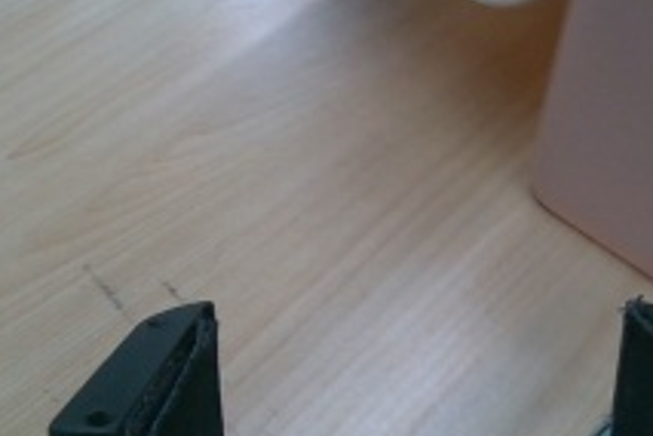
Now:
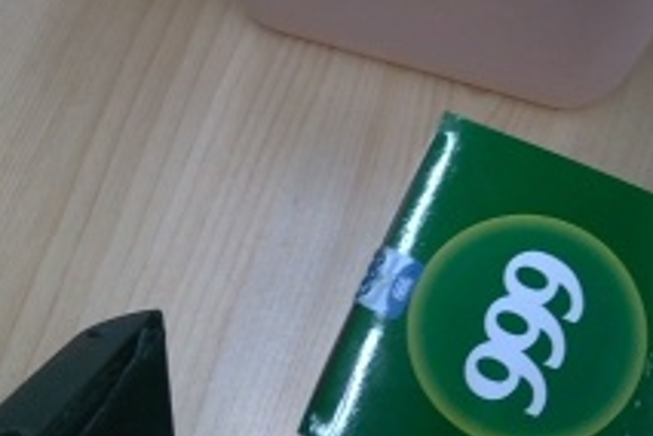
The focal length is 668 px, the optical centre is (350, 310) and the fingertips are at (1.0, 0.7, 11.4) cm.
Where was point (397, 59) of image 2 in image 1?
[644, 268]
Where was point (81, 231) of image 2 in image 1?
[330, 296]
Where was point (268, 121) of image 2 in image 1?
[518, 274]
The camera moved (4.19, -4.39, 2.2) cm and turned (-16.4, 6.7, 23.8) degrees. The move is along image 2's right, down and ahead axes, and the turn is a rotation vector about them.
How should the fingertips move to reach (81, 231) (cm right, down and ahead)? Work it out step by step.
Match in image 1: (330, 296)
Lens distortion: small
Without the rotation = (330, 296) rotated by (16.4, -6.7, -23.8) degrees = (205, 129)
Shift in x = 205 - 81 = 124 px
Pixels from centre = 205 - 350 = -145 px
Depth = (focal length · move right - pixels from centre · move ahead) / shift = (668 · 4.19 - (-145) · 2.2) / 124 = (2798.92 - (-319)) / 124 = 3117.92 / 124 = 25.1 cm
Right of the camera = (x - centre x) · depth / focal length = (81 - 350) · 25.1 / 668 = -10.1 cm
Down from the camera = (y - centre y) · depth / focal length = (231 - 310) · 25.1 / 668 = -3.0 cm
From the fingertips = (right, down, depth) - fingertips = (-10.1, -3.0, 25.1) - (1.0, 0.7, 11.4) = (-11.1, -3.7, 13.7) cm
Would the fingertips close on that exact spot? no
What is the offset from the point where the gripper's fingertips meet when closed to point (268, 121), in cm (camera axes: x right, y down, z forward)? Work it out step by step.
Match in image 1: (518, 274)
Lens distortion: small
Without the rotation = (518, 274) rotated by (16.4, -6.7, -23.8) degrees = (377, 28)
Shift in x = 377 - 268 = 109 px
Pixels from centre = 377 - 350 = 27 px
Depth = (focal length · move right - pixels from centre · move ahead) / shift = (668 · 4.19 - 27 · 2.2) / 109 = (2798.92 - 59.4) / 109 = 2739.52 / 109 = 25.1 cm
Right of the camera = (x - centre x) · depth / focal length = (268 - 350) · 25.1 / 668 = -3.1 cm
Down from the camera = (y - centre y) · depth / focal length = (121 - 310) · 25.1 / 668 = -7.1 cm
From the fingertips = (right, down, depth) - fingertips = (-3.1, -7.1, 25.1) - (1.0, 0.7, 11.4) = (-4.1, -7.8, 13.7) cm
Would the fingertips close on that exact spot? no
